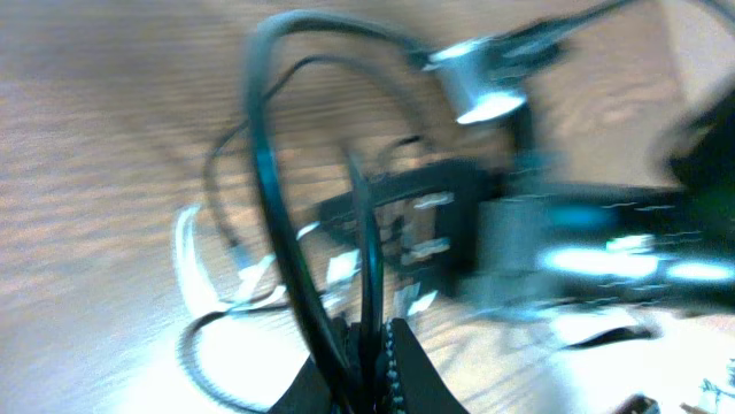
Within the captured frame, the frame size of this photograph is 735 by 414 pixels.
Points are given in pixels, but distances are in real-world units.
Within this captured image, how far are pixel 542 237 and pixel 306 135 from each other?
24.1cm

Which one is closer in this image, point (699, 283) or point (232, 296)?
point (699, 283)

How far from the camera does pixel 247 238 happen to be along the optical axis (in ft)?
1.01

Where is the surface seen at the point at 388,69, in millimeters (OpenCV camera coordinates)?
(19, -143, 387)

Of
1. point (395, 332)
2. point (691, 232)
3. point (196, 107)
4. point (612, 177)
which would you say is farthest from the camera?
point (612, 177)

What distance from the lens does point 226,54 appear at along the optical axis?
31.4 centimetres

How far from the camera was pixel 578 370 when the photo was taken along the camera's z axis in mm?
476

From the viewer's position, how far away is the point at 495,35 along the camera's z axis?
46.6 cm

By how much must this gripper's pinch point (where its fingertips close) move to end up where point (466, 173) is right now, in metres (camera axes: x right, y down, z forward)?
(0.043, -0.049, 0.067)

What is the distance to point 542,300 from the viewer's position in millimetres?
153

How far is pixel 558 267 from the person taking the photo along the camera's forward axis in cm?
15.1

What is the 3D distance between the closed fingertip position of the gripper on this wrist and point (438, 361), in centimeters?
32.0

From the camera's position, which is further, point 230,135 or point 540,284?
point 230,135

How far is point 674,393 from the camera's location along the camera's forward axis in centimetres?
57.1

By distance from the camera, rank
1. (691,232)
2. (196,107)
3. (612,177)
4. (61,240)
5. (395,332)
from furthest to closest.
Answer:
(612,177), (196,107), (61,240), (691,232), (395,332)

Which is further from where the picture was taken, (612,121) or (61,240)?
(612,121)

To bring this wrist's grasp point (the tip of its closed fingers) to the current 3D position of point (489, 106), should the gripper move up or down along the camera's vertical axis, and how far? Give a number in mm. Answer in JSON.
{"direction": "up", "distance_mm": 80}

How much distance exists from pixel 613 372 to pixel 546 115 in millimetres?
364

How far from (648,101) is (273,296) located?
67.7 cm

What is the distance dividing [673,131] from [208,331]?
784 millimetres

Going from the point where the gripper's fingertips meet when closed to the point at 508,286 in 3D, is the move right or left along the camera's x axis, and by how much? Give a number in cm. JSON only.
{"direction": "right", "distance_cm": 5.4}

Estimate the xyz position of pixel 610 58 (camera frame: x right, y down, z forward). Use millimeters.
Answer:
(378, -235, 581)

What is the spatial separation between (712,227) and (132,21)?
375 millimetres

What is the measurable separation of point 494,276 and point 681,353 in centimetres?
66.7

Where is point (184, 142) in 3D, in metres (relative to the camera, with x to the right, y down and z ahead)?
(-0.147, -0.051, 0.293)

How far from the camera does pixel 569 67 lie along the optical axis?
52.9 centimetres

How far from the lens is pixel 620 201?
16.1cm
